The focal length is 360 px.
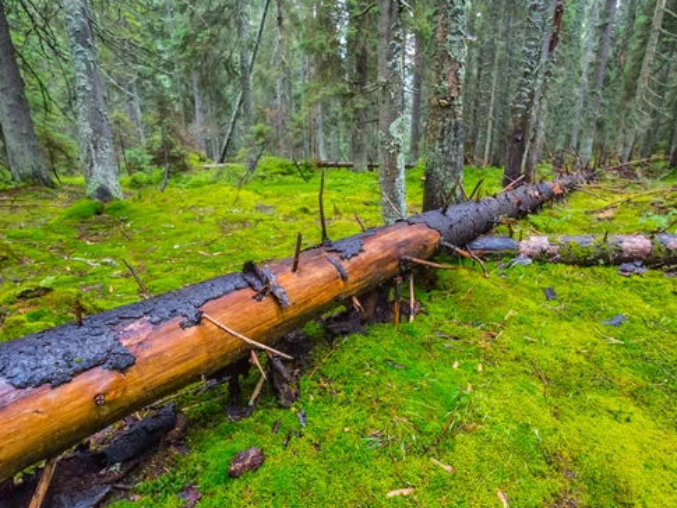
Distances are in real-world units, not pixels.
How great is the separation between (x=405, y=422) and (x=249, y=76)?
12076 millimetres

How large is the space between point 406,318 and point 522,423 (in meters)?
1.23

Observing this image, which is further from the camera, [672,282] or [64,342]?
[672,282]

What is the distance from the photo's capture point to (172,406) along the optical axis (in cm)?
219

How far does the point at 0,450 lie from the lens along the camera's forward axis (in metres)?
1.32

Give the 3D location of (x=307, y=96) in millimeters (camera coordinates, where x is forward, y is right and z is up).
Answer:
(11212, -916, 4910)

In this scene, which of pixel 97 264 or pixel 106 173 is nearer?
pixel 97 264

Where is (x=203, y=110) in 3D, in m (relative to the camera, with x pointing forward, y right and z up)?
(28.55, -10.44, 11.18)

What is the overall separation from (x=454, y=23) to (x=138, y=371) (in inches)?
183

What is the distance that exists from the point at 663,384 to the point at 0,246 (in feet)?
22.5

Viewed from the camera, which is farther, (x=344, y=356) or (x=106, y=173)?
(x=106, y=173)

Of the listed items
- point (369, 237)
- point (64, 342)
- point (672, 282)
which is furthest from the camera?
point (672, 282)

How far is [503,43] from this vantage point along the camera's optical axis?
15.5 metres

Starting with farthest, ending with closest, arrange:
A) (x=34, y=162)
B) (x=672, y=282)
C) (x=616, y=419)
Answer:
(x=34, y=162) > (x=672, y=282) > (x=616, y=419)

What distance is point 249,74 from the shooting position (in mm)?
11511

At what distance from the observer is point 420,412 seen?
6.77 feet

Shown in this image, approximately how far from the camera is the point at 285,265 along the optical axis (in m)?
2.38

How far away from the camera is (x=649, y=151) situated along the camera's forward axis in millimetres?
16967

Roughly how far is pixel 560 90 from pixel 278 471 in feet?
94.7

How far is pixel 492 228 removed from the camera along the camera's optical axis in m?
4.65

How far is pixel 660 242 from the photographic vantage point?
3852mm

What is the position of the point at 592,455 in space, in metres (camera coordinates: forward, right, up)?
(1.79, 1.32, -1.05)

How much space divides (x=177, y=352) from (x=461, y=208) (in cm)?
331
